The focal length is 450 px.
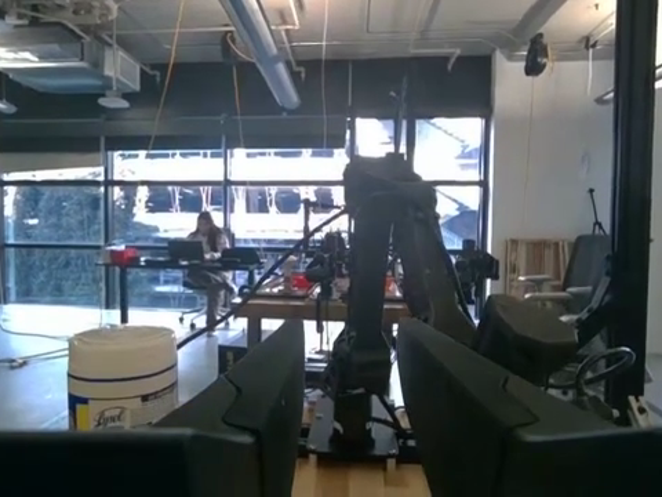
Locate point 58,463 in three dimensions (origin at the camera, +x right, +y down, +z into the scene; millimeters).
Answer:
(-21, 17, 34)

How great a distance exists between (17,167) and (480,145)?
5.066 metres

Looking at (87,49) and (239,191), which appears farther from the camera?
(239,191)

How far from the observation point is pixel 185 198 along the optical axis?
4.792 metres

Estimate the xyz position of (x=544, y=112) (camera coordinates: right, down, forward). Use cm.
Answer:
(205.9, -131.4, 438.7)

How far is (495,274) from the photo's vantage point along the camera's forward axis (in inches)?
77.28

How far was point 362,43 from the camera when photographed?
447.1 centimetres

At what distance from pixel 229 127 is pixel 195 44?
33.94 inches

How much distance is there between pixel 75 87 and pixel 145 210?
142.5 centimetres

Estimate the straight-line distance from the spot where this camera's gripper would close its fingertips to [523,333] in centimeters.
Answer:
27.8

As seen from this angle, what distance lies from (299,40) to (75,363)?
451.1cm

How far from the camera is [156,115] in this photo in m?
4.779

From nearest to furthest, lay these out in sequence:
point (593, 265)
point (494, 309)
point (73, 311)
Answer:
point (494, 309) < point (593, 265) < point (73, 311)

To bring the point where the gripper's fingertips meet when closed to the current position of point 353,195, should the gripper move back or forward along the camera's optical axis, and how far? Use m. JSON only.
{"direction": "forward", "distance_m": 0.443}

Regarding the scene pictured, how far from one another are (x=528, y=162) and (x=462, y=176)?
0.645m

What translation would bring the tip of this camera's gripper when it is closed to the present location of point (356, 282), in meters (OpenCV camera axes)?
(0.027, 0.024, 0.477)

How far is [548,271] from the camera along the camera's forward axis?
4.460 metres

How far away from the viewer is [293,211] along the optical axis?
4.750 m

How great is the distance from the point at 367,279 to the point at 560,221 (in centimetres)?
439.6

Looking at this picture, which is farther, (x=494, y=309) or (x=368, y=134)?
(x=368, y=134)

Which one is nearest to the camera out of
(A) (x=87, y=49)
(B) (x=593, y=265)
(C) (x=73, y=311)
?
(B) (x=593, y=265)

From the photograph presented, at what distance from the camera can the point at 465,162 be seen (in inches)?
186.79

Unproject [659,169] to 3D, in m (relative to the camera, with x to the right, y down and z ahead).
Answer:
(2.703, -0.652, 3.744)

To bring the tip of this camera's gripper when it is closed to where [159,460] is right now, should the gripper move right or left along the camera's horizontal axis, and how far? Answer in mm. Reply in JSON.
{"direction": "left", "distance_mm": 19}

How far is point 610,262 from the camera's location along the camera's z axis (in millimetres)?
593

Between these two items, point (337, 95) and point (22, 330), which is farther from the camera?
point (337, 95)

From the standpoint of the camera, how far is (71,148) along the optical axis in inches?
188.82
